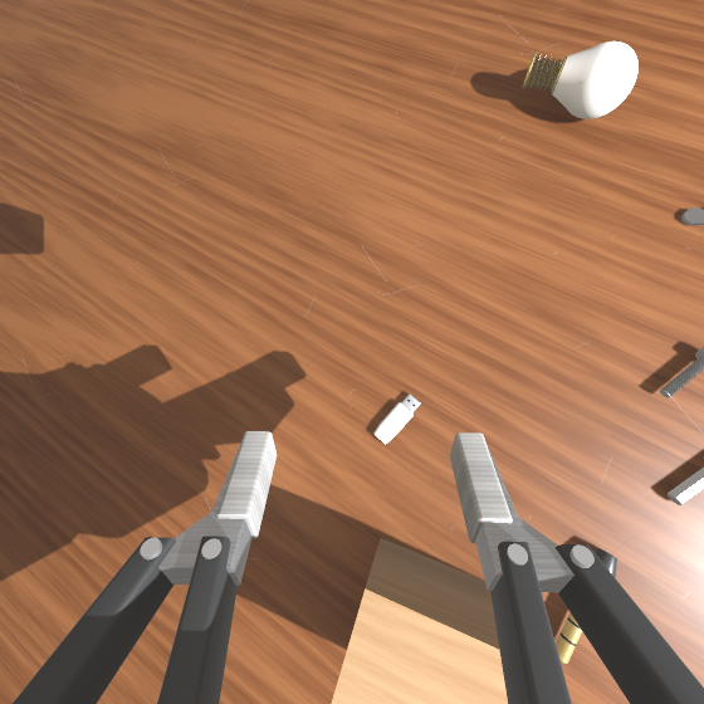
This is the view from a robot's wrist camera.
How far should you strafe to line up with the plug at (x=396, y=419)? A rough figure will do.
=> right 2 centimetres
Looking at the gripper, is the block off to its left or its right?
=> right
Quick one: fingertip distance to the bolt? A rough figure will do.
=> 16 centimetres
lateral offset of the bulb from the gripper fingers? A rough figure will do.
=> right 11 centimetres
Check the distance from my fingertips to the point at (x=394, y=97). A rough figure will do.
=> 23 centimetres
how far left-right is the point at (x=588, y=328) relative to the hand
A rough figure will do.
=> right 12 centimetres
